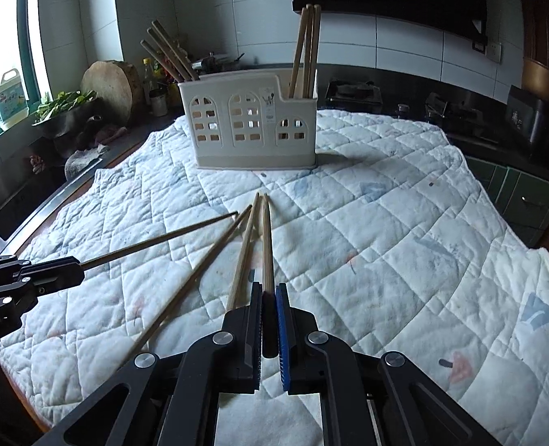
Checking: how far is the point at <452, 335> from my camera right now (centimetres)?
14.9 cm
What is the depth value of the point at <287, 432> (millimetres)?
113 mm
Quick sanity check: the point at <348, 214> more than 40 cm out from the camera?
no
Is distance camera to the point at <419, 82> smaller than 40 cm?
no
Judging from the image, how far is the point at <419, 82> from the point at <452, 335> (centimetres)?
113.0 cm
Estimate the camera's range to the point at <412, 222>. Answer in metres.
0.257 m
